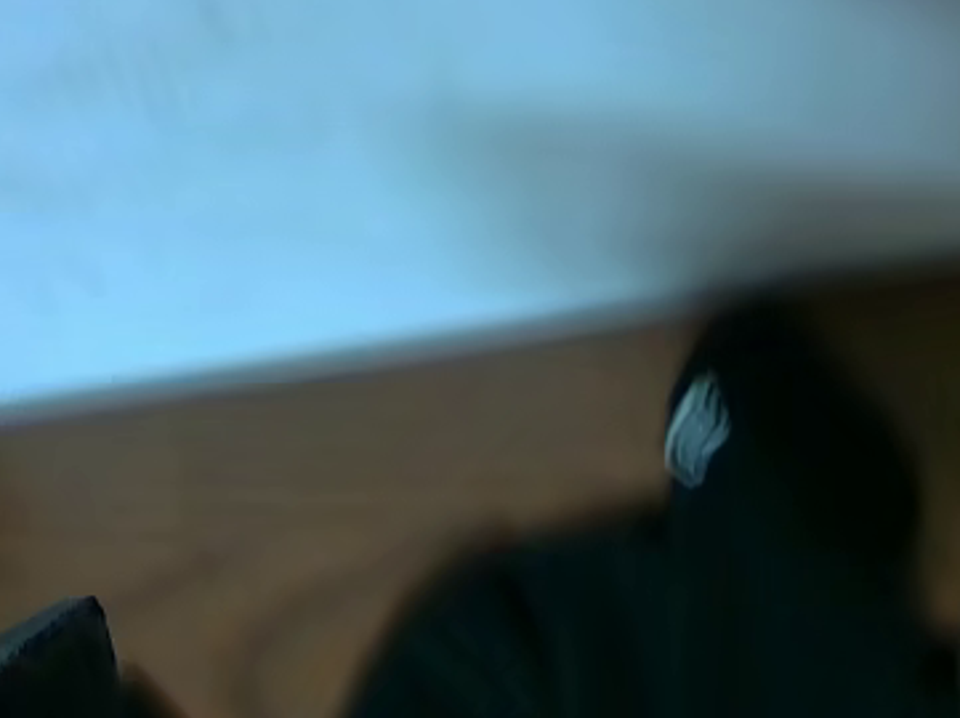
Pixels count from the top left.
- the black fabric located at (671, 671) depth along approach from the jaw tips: 96 millimetres
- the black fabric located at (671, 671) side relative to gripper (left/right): right
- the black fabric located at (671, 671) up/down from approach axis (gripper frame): down by 97 millimetres
